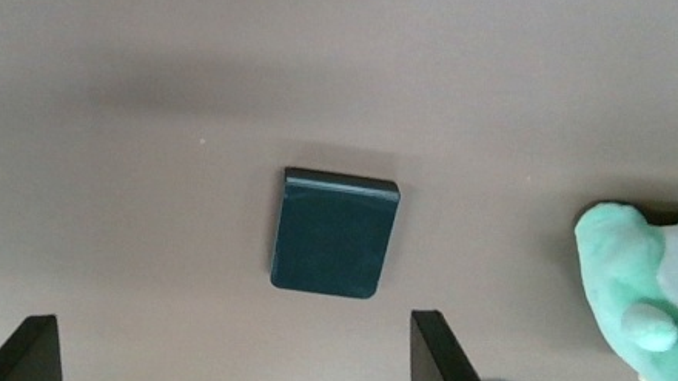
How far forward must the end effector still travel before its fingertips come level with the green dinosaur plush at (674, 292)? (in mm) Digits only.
128

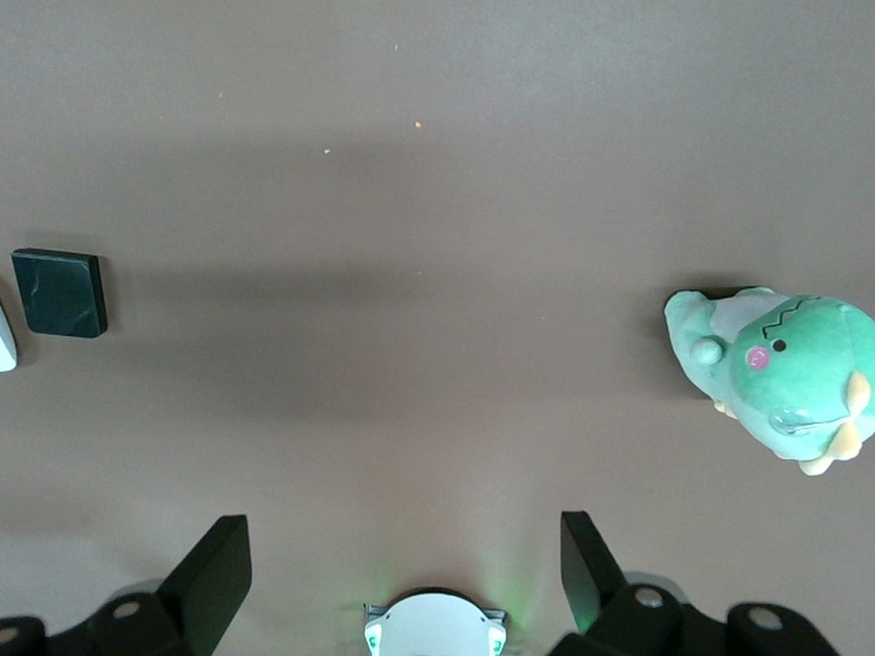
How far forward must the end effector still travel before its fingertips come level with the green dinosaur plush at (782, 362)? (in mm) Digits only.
203

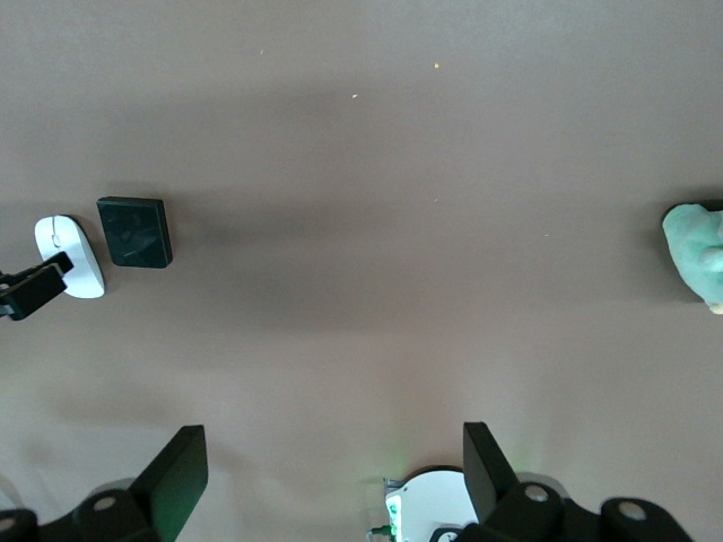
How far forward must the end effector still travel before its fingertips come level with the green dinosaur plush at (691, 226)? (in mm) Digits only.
266

